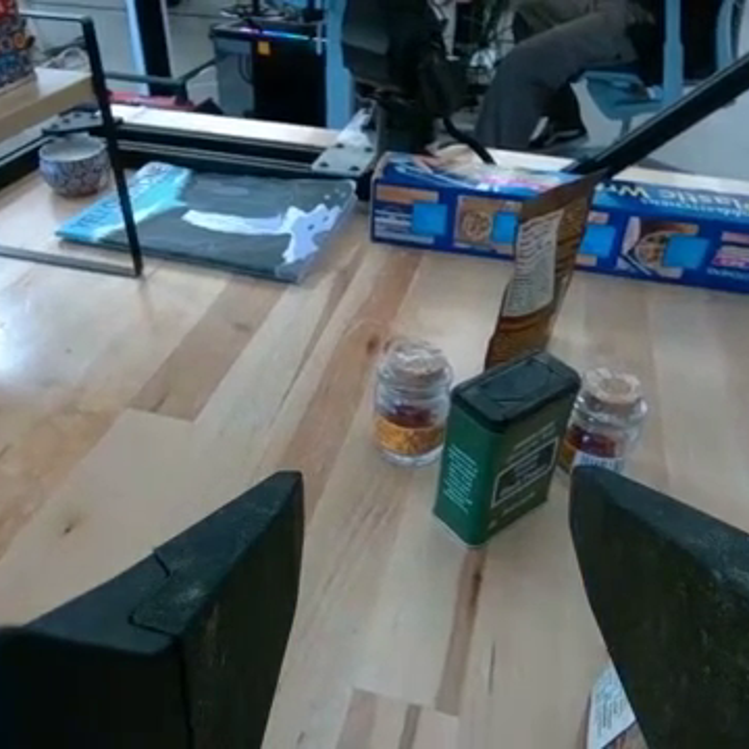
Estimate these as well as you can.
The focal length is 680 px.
**Question:** What's the forward offset of the green tin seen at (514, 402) from the fingertips along the tool axis in cm?
**Answer:** 17.0

**Question:** What's the forward offset of the brown packet seen at (552, 217) from the fingertips along the tool axis in cm?
**Answer:** 29.6

**Question:** What lateral correction lines the TCP up with the green tin in cm?
**Answer:** right by 5.1

**Question:** What lateral offset separates the brown packet seen at (552, 217) from the gripper's fingertips in cm?
**Answer:** right by 9.3

**Question:** To center the gripper's aim on the brown packet seen at (552, 217), which vertical direction in the camera picture?
**Answer:** up

